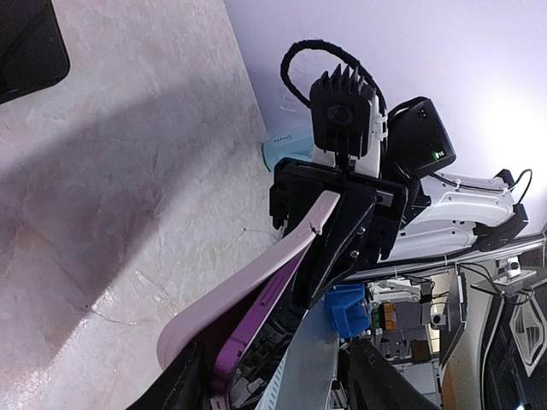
**Question:** pointing at the purple phone: required horizontal and vertical move
**Answer:** left: 1.4 centimeters and up: 0.7 centimeters

**Question:** What's the distance to the purple phone from the camera position?
[1] 8.8 centimeters
[2] 18.3 centimeters
**Answer:** 1

